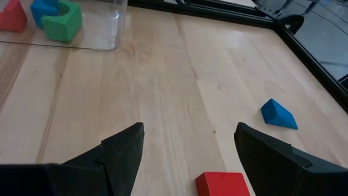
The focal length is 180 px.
Is the red block at (x=223, y=184) positioned to the left or right of the gripper in this frame?
right
In gripper-forward terms, how far away is the red block at (x=223, y=184) from the tips (cm)? Just the number.
3.8
